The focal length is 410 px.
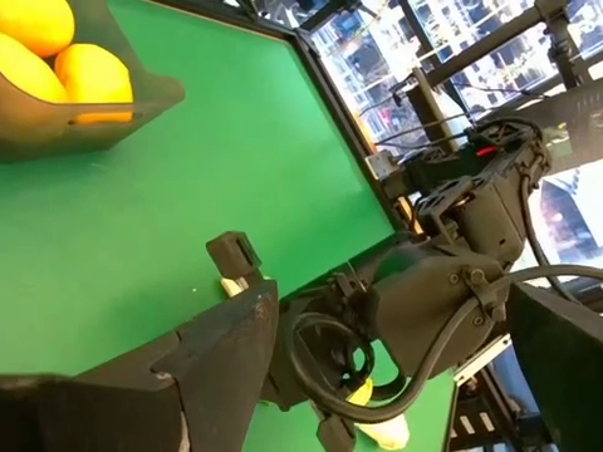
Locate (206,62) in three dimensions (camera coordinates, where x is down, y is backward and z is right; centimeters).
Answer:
(-21.5, -54.9, -12.3)

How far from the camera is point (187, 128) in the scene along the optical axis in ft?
1.511

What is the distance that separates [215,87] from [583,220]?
11.289 ft

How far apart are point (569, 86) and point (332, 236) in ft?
3.180

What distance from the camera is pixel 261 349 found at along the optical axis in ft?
0.312

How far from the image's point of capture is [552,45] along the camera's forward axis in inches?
42.51

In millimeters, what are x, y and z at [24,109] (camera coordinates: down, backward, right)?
(-65, -243, -154)

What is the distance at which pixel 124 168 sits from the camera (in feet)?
1.217

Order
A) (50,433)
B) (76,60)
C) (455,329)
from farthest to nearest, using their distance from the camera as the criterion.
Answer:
(76,60)
(455,329)
(50,433)

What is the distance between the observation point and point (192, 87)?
1.643 feet

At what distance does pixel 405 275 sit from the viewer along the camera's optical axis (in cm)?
22.8

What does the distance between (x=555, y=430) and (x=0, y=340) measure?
28.1cm

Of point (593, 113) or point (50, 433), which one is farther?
point (593, 113)

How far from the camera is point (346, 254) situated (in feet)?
2.024

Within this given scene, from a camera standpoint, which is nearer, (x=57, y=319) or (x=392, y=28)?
(x=57, y=319)

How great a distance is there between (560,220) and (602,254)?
42.0 cm

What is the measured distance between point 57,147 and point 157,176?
9.6cm

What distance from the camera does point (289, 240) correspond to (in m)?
0.516

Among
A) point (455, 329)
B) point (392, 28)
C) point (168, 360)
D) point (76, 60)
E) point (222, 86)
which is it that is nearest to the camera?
point (168, 360)

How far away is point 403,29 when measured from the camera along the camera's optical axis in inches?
121.99

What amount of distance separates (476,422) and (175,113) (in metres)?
0.886

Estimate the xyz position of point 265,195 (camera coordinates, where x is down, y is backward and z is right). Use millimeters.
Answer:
(-39, -520, -43)
